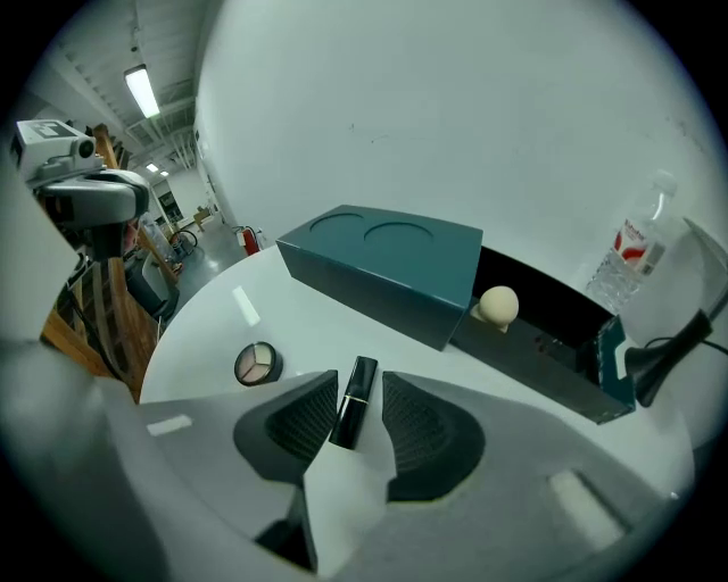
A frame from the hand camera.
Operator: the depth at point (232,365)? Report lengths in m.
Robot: Approximately 0.161 m.
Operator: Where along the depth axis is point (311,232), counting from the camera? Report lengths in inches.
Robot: The depth is 8.9 in.
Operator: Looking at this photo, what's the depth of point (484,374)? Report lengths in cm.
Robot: About 13.1 cm.
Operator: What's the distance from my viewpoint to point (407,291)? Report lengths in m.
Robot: The camera is 0.134 m from point (407,291).
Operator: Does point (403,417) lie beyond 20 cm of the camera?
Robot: No.
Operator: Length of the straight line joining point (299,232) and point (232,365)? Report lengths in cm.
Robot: It's about 19.3 cm.
